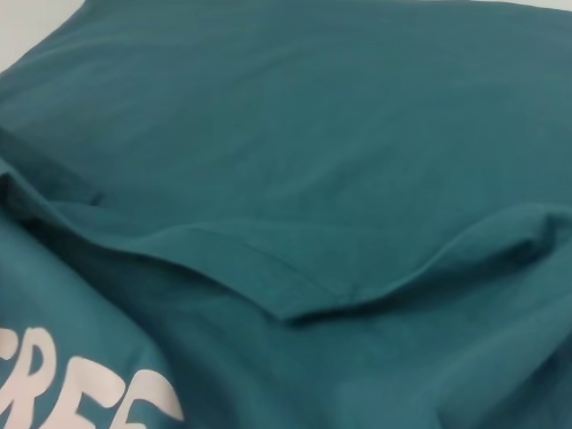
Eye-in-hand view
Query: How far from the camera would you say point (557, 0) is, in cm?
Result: roughly 49.5 cm
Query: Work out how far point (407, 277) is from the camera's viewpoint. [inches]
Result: roughly 12.5 in
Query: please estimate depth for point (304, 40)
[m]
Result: roughly 0.518 m
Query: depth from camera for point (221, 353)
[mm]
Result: roughly 308 mm
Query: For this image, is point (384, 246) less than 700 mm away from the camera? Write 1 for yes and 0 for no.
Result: 1
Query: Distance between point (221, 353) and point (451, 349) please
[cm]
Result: roughly 10.0 cm
